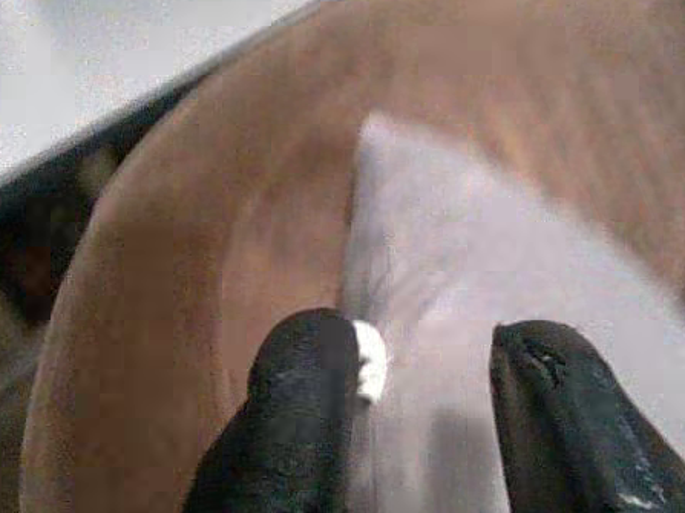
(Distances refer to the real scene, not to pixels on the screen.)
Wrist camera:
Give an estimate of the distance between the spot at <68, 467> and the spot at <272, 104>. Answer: 23.7 cm
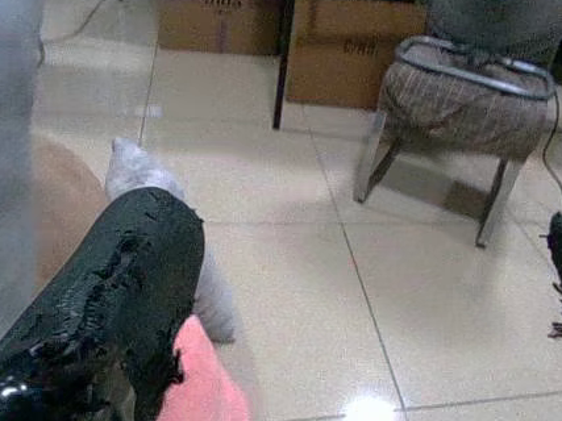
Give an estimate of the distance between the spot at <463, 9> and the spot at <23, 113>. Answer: 112.8 cm
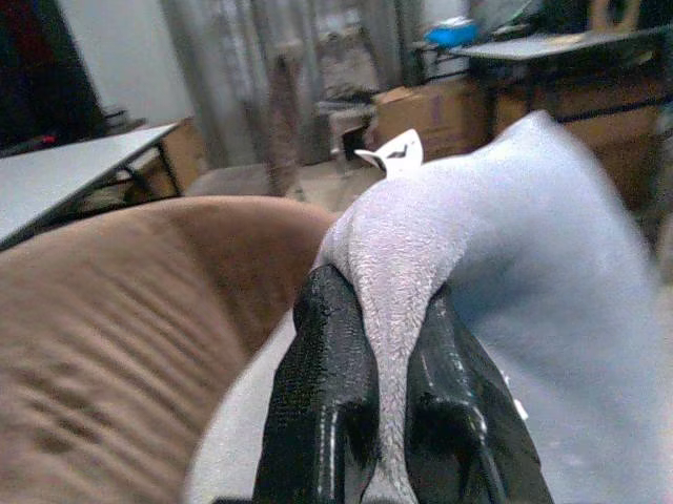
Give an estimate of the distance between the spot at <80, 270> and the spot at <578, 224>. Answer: 63.1 cm
